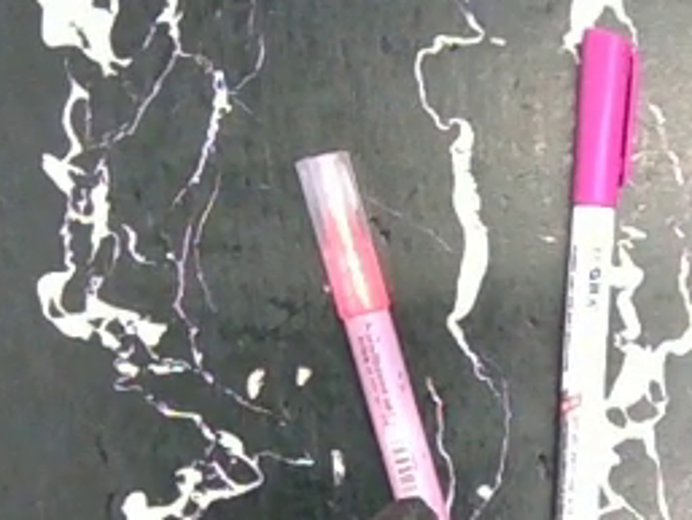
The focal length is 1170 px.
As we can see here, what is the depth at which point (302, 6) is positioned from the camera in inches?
11.69

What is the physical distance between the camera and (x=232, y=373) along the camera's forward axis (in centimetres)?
30.1

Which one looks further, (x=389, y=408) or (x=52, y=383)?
(x=52, y=383)

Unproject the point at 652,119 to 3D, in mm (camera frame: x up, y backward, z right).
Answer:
(35, -284, 75)

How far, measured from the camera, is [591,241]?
28.1 cm

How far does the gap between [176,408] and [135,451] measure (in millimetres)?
15

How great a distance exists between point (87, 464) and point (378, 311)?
8.3 centimetres

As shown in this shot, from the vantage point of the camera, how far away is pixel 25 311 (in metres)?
0.308

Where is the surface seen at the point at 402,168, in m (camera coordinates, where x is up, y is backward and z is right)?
(0.022, -0.294, 0.015)

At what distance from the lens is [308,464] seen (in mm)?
298

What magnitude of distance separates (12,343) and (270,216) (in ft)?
0.229

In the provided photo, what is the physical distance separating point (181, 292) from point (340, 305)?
4.1 cm

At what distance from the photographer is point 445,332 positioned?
0.960 ft

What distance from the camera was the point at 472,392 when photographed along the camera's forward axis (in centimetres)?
29.2

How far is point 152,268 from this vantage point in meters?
0.303

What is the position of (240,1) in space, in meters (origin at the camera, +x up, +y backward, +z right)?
(0.061, -0.299, -0.023)

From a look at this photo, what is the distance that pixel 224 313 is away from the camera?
30.1 cm

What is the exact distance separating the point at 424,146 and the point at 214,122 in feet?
0.165

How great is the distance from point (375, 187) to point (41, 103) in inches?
3.17
